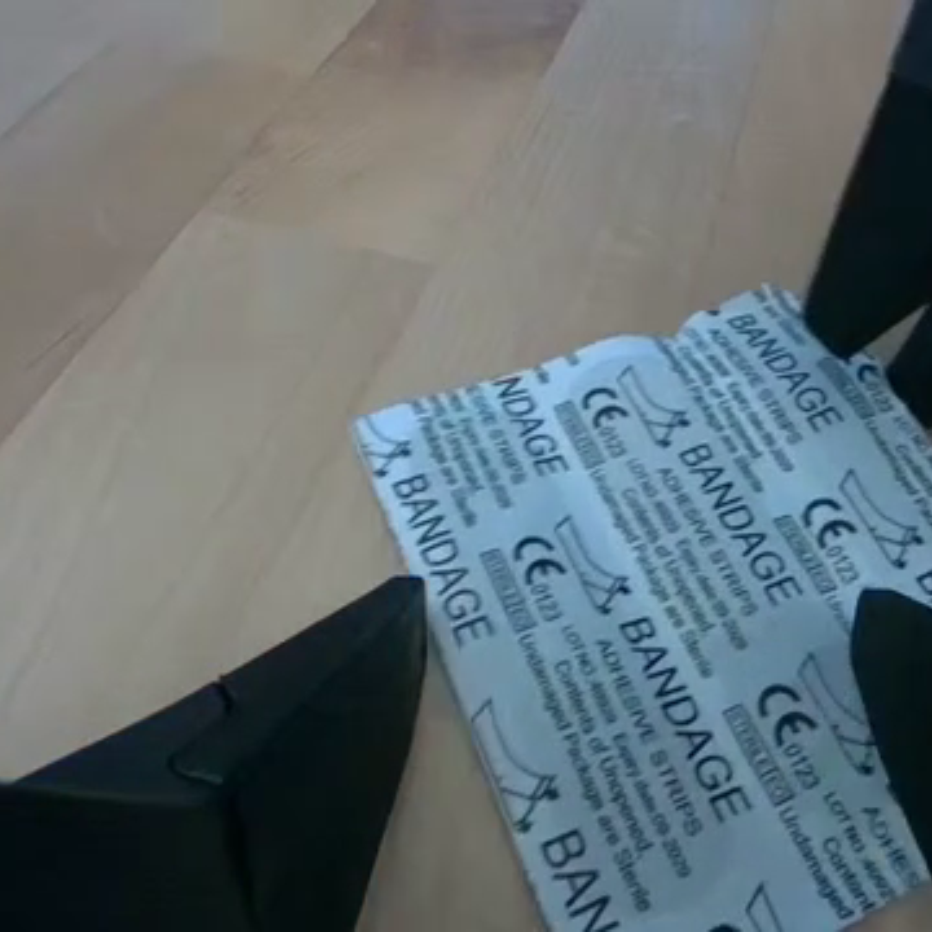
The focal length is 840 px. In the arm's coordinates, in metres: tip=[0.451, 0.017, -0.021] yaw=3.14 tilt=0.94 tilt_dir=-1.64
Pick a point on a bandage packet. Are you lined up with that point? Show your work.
Bandage packet: at (721, 596)
Where the gripper would land if it went straight down: (638, 619)
Gap right in the image ≈ 0.006 m
Gap up in the image ≈ -0.004 m
Image right, in the arm's axes = (cos(yaw), sin(yaw)) = (cos(3.14), sin(3.14)) = (-1.000, 0.002)
Image up, in the arm's axes = (-sin(yaw), cos(yaw)) = (-0.002, -1.000)
Move = gap right × image right + gap up × image up = 0.006 × (-1.000, 0.002) + (-0.004) × (-0.002, -1.000) = (-0.006, 0.004) m
Target = tip + move = (0.451, 0.017) + (-0.006, 0.004) = (0.445, 0.021) m
Distance to move = √((-0.006)² + 0.004²) = 0.007 m
Lined up (within 0.02 m)? 0.007 < 0.02, so yes
